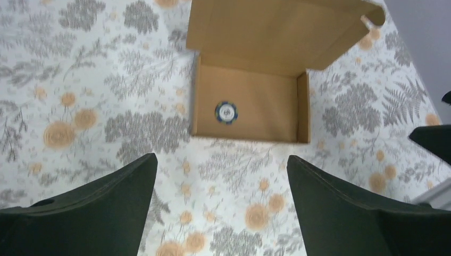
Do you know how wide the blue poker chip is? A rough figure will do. 41 mm
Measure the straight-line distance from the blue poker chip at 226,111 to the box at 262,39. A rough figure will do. 129 mm
